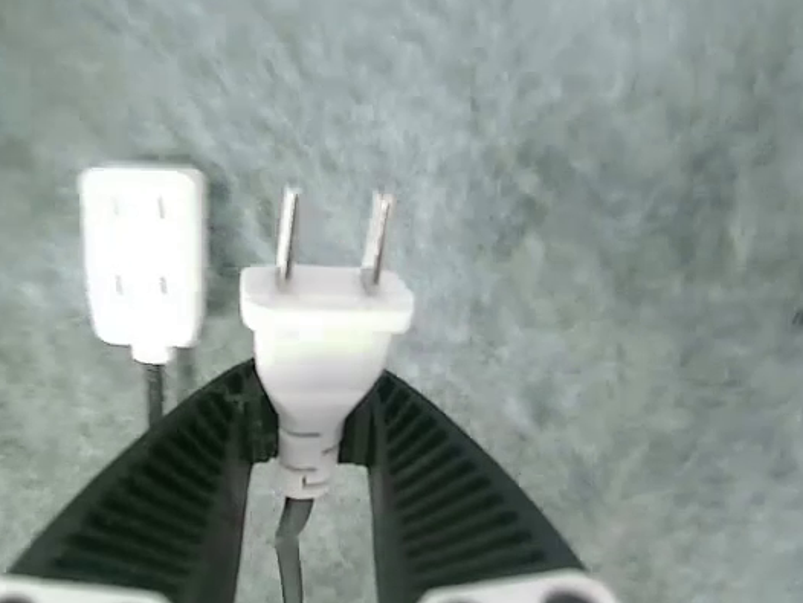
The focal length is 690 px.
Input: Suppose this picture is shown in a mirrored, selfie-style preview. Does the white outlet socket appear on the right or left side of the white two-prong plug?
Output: right
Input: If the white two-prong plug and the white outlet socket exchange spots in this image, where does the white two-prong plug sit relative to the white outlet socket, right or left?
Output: left
